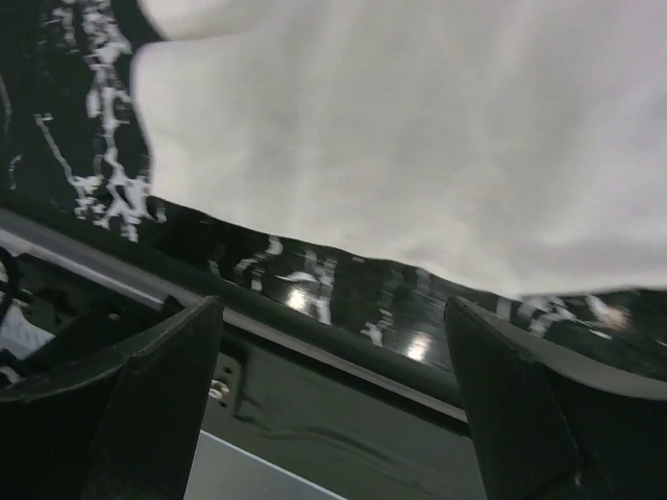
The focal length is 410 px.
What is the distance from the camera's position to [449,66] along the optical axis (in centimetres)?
16.5

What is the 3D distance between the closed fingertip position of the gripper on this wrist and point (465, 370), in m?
0.05

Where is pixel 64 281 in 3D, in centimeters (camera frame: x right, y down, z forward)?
(-20.2, 2.0, 29.8)

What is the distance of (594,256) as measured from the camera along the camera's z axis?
0.18m

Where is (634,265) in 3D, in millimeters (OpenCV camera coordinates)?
(132, 5, 180)

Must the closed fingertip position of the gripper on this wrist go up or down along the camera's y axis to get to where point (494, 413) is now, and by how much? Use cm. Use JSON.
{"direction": "down", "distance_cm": 2.2}

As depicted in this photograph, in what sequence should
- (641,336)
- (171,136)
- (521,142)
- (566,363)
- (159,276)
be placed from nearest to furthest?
(566,363), (521,142), (641,336), (171,136), (159,276)

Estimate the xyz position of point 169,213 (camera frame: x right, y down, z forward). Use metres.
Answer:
(-0.103, -0.025, 0.248)

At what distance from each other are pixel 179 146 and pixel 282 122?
0.07m

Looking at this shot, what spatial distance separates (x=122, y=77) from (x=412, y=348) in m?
0.22

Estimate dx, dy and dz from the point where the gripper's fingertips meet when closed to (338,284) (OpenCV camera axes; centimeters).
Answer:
(0.2, -0.2, 8.5)

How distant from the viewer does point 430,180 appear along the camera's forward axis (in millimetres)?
190

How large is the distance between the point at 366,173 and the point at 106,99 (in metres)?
0.15

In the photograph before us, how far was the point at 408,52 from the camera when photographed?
16.8 centimetres

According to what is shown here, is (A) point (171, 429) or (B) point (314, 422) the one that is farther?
(B) point (314, 422)

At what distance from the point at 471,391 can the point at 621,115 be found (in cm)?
12.1

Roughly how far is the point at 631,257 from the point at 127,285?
30.4cm

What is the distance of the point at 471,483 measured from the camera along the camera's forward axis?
0.906 feet

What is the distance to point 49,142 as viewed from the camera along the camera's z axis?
0.25 m

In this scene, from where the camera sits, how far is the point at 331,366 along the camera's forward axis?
0.888 ft

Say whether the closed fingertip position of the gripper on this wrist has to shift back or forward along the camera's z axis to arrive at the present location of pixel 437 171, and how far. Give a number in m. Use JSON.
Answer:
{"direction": "forward", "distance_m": 0.038}

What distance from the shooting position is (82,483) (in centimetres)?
7.0

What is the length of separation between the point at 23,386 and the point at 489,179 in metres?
0.17

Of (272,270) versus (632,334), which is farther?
(272,270)

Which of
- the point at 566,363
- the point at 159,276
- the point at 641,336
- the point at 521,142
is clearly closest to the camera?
the point at 566,363

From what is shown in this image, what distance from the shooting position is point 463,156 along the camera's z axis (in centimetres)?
18.1

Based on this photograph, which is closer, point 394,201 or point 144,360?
point 144,360
